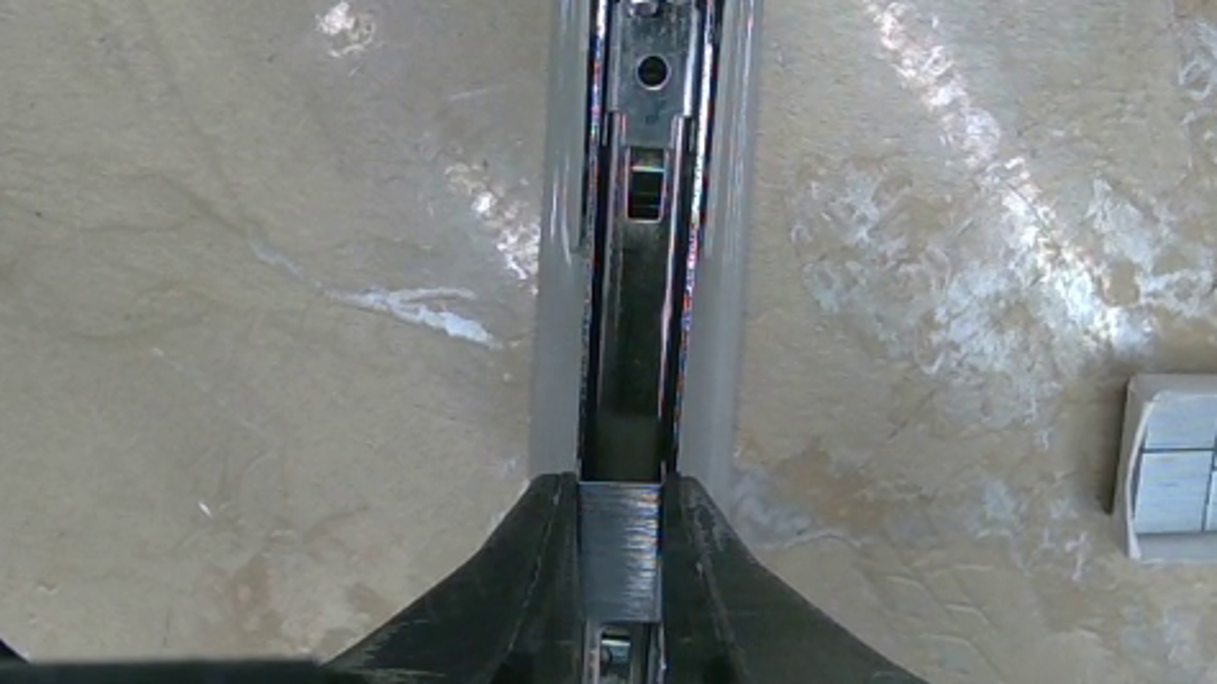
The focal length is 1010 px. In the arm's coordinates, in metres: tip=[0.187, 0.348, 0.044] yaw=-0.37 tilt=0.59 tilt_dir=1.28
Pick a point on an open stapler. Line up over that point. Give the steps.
Open stapler: pixel (649, 131)
Going straight down, the gripper lands at: (622, 483)
Error right in the picture ≈ 0.004 m
Error up in the picture ≈ 0.052 m
Picture right, in the arm's axes = (cos(yaw), sin(yaw)) = (cos(-0.37), sin(-0.37)) = (0.932, -0.362)
Picture up, in the arm's axes = (-sin(yaw), cos(yaw)) = (0.362, 0.932)
Move = error right * picture right + error up * picture up = 0.004 * (0.932, -0.362) + 0.052 * (0.362, 0.932) = (0.023, 0.047) m
New position = tip + move = (0.187, 0.348) + (0.023, 0.047) = (0.210, 0.395) m
Distance to move = sqrt(0.023^2 + 0.047^2) = 0.052 m
Lined up already (within 0.02 m)? 0.052 >= 0.02, so no
